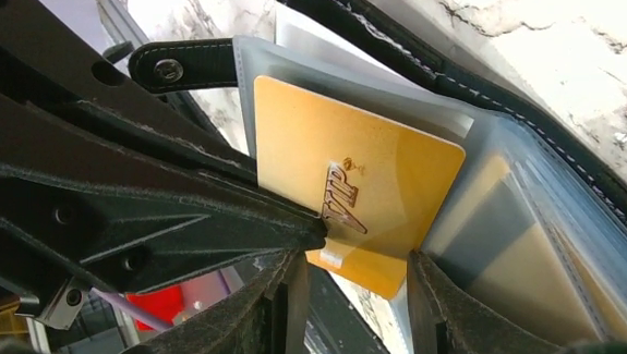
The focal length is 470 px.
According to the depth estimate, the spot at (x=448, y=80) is 0.108 m from the camera.
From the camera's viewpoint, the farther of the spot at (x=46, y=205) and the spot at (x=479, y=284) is the spot at (x=46, y=205).
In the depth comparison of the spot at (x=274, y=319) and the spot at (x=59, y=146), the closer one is the spot at (x=274, y=319).
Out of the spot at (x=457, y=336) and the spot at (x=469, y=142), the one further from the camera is the spot at (x=469, y=142).
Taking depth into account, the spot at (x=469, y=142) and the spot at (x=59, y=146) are 0.108 m apart.
